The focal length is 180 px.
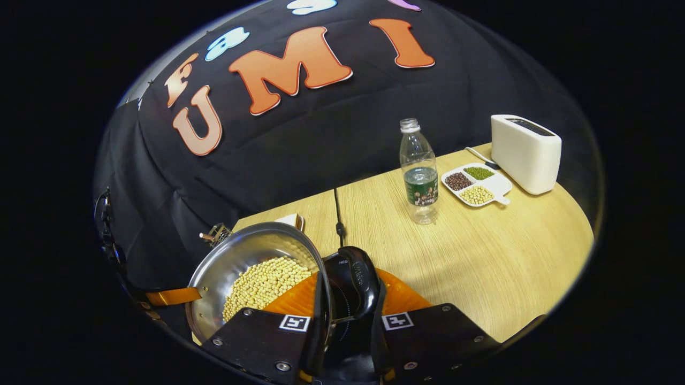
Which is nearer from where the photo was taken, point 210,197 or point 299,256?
point 299,256

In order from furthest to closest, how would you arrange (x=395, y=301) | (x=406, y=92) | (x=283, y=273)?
(x=406, y=92), (x=283, y=273), (x=395, y=301)

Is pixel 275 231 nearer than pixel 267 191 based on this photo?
Yes

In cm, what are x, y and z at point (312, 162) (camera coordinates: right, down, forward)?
(-10.5, -13.5, 57.4)

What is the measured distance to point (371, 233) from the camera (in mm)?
360

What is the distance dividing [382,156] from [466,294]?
1.730 feet

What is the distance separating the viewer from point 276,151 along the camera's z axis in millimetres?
541

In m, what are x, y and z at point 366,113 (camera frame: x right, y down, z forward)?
(0.073, -0.301, 0.481)

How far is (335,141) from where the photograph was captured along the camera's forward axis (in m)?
0.53

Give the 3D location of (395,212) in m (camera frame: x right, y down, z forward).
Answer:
(0.121, 0.040, 0.387)

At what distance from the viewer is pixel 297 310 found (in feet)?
0.24

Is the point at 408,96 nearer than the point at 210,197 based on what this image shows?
Yes

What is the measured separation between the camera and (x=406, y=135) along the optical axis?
0.762 feet

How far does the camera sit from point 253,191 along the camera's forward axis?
64.2 cm

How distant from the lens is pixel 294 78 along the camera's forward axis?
385 millimetres

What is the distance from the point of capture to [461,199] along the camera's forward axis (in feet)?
1.00

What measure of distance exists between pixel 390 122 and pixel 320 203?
38.3 centimetres

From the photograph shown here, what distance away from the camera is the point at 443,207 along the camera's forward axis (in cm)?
33.3

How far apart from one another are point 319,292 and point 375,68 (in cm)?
61.2

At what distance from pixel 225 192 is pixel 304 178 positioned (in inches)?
15.82

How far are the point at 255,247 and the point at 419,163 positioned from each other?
0.28m

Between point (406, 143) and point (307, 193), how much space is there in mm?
484

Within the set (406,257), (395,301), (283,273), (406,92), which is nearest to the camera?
(395,301)
